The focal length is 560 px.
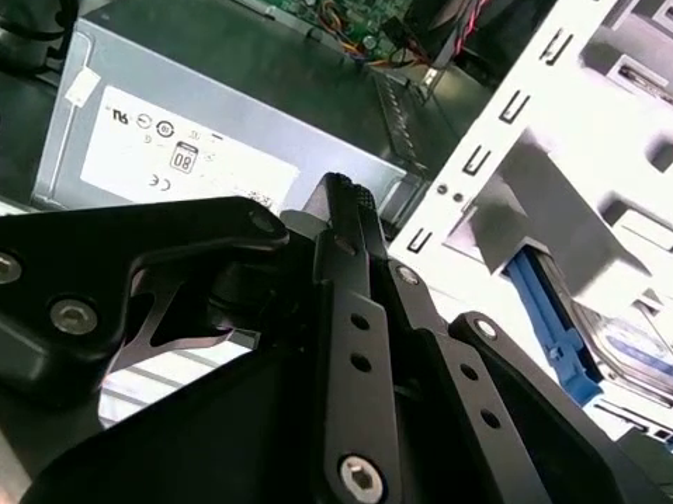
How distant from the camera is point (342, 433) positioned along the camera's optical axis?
69mm

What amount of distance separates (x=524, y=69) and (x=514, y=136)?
23 mm

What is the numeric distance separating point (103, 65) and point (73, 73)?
1.2 cm

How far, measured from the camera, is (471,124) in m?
0.195

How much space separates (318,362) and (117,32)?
0.160 metres

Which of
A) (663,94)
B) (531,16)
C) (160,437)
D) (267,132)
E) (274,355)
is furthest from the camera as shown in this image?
(663,94)

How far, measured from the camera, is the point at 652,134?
14.62 inches

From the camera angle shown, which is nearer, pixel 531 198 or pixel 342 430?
pixel 342 430

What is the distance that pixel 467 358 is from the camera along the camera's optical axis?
100mm

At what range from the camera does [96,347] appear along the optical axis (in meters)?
0.069

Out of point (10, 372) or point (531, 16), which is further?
point (531, 16)

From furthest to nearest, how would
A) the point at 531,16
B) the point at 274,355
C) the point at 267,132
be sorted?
the point at 267,132
the point at 531,16
the point at 274,355

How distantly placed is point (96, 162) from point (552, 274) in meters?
0.277

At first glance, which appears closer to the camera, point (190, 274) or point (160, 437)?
point (160, 437)

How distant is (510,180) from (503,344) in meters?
0.289

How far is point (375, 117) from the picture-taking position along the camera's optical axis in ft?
0.852

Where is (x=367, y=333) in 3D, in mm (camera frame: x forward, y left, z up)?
(92, -5, -13)

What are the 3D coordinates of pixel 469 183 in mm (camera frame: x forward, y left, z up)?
(204, -48, 25)

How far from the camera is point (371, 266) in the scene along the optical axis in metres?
0.128

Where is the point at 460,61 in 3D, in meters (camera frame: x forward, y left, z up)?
(0.198, -0.044, 0.068)

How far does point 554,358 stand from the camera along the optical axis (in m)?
0.310

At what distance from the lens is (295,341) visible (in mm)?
100

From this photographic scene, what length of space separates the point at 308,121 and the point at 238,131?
27mm
